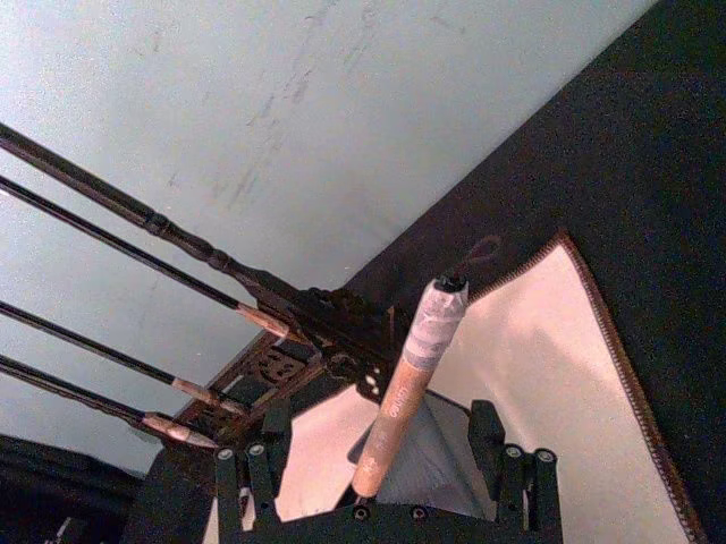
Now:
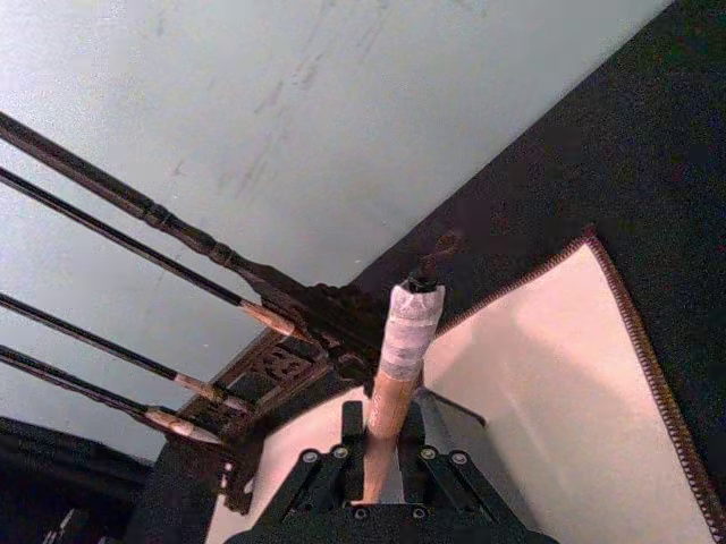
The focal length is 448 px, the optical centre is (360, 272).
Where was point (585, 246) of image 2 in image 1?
[560, 247]
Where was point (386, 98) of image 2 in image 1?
[372, 110]
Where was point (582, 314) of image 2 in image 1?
[558, 309]
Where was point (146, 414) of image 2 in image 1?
[143, 419]
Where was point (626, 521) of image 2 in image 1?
[598, 494]
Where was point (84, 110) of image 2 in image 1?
[80, 125]
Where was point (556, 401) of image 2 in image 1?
[535, 390]
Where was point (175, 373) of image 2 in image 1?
[172, 377]
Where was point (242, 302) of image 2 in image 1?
[239, 305]
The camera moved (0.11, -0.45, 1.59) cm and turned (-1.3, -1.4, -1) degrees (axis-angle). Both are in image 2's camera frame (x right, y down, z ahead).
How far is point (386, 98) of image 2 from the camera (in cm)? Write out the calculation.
Match in image 1: (372, 110)
Lens distortion: small
Corrected for the turn = (372, 110) rotated by (1.3, 1.4, 1) degrees = (386, 99)
Shift in y = 99 - 98 = 1 px, too small to triangulate
Depth by eye ~ 36.4 cm
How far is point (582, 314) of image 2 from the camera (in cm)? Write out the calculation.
Match in image 1: (558, 309)
Lens distortion: small
Corrected for the turn = (558, 309) rotated by (1.3, 1.4, 1) degrees = (570, 303)
Shift in x = 570 - 582 = -12 px
Pixels from centre = 570 - 360 = 210 px
Depth = (focal length * move right - pixels from centre * move ahead) / shift = (448 * 0.11 - 210 * 1.59) / (-12) = (49.28 - 333.9) / (-12) = -284.62 / (-12) = 23.7 cm
